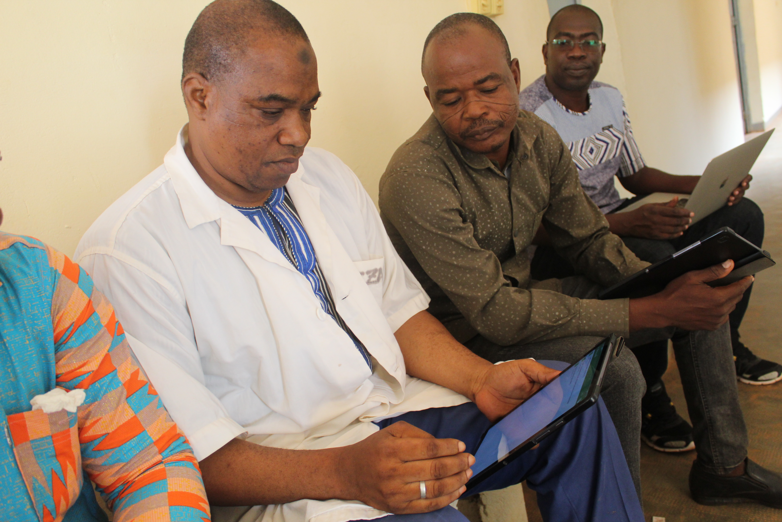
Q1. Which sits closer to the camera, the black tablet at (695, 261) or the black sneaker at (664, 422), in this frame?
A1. black tablet

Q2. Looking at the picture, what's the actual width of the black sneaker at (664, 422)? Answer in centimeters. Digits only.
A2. 8.8

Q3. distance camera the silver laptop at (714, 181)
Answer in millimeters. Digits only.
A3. 1589

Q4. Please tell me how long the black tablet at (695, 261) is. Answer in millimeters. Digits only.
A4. 280

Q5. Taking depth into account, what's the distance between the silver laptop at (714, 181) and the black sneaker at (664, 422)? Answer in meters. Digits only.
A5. 0.508

